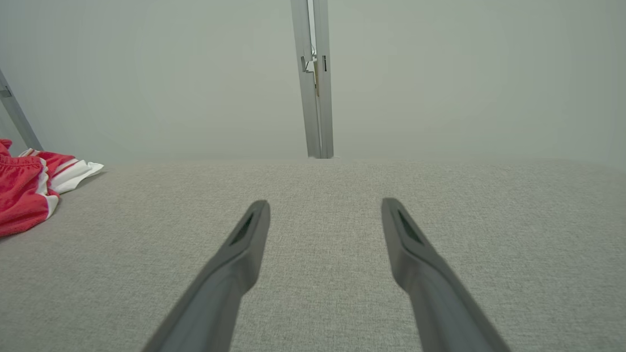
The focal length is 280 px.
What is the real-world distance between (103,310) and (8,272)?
0.505 feet

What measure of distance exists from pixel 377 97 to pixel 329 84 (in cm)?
12.4

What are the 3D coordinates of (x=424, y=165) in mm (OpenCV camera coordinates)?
(169, -15, 422)

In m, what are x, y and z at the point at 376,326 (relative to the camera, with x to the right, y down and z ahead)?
(0.046, 0.111, 0.200)

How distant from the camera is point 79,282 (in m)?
0.26

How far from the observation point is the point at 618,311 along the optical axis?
0.634 ft

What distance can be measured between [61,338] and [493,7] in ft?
2.73

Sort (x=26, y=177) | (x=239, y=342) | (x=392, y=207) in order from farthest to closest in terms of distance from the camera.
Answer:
(x=26, y=177) → (x=239, y=342) → (x=392, y=207)

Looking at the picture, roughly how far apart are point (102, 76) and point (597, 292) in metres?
1.09

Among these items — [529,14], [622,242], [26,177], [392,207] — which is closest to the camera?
[392,207]

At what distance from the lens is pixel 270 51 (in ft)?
2.26

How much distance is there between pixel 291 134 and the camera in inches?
30.78

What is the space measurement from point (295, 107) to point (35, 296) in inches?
24.21

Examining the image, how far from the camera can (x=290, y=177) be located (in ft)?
1.34

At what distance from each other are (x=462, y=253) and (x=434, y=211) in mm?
67

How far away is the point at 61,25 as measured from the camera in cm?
74.0

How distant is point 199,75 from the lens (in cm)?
74.5

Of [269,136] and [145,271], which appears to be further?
[269,136]

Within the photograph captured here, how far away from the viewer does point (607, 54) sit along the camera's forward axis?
22.38 inches

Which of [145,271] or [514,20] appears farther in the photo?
[514,20]

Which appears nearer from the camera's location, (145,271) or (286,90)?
(145,271)

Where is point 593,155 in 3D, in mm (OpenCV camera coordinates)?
(702, -53, 669)

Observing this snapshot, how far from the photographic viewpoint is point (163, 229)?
0.32 meters
